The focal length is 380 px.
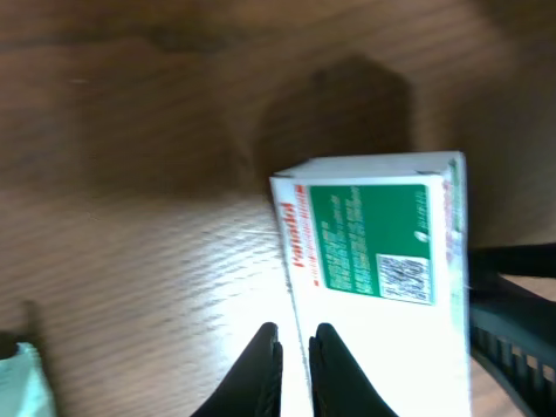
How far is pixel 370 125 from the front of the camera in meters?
0.134

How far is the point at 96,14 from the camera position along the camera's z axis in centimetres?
11.4

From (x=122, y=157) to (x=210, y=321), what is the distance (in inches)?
2.63

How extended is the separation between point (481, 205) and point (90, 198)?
145mm

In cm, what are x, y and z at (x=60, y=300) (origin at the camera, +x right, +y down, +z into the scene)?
(-7.6, 3.2, 13.4)

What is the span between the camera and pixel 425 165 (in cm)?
9.8

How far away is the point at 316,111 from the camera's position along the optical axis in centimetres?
13.0

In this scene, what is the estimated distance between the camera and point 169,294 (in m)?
0.139

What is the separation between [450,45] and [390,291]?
0.089 meters

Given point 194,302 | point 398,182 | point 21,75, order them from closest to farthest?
point 398,182 < point 21,75 < point 194,302

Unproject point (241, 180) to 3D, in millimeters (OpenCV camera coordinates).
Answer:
(-12, -10, 133)

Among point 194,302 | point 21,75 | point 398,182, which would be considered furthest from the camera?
point 194,302

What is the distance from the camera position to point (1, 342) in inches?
5.32

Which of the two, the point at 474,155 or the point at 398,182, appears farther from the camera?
the point at 474,155

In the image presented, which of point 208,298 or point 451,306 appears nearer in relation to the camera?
point 451,306

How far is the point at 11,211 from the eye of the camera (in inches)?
4.91

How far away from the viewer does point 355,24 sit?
0.409ft

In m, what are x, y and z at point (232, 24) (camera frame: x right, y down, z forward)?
(-0.014, -0.058, 0.120)

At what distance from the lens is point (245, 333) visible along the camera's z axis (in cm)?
14.7

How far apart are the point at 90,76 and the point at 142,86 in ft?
0.050

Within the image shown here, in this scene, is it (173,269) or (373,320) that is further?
(173,269)

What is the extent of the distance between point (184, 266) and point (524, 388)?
0.119 m

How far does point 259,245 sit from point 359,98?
63 mm
